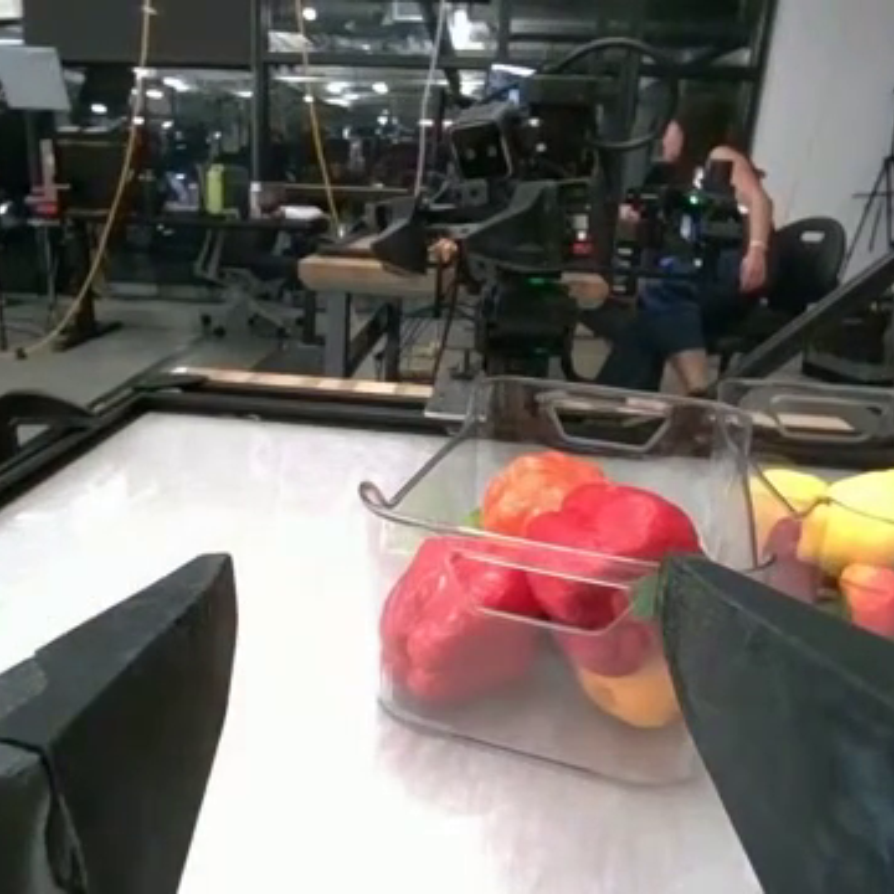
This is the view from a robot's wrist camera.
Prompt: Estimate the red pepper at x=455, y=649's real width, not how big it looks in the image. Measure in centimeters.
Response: 6.6 centimeters.

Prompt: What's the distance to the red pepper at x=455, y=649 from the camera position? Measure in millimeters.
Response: 336 millimeters.

